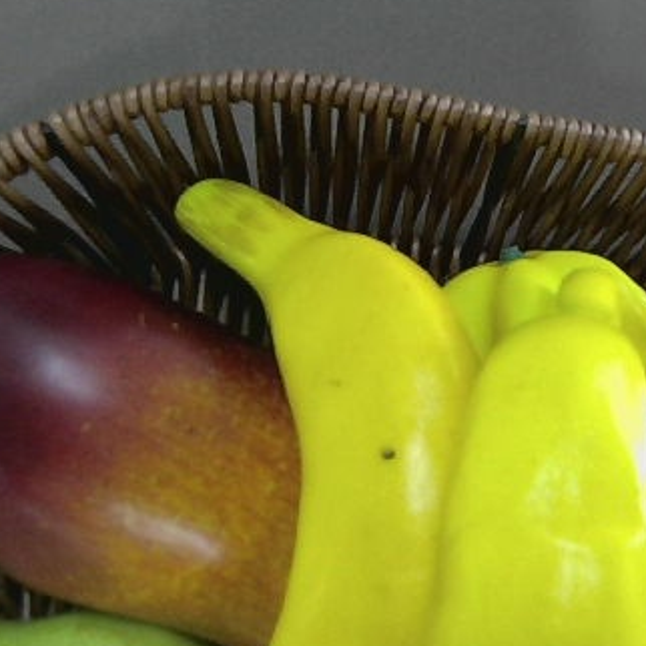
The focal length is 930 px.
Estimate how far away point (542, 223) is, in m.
0.231
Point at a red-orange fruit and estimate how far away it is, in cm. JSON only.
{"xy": [89, 440], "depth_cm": 17.5}
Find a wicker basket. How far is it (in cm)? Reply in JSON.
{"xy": [410, 161], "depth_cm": 21.8}
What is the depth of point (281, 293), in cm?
18.7
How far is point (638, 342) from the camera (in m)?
0.191
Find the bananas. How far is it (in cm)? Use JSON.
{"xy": [550, 520], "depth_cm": 13.3}
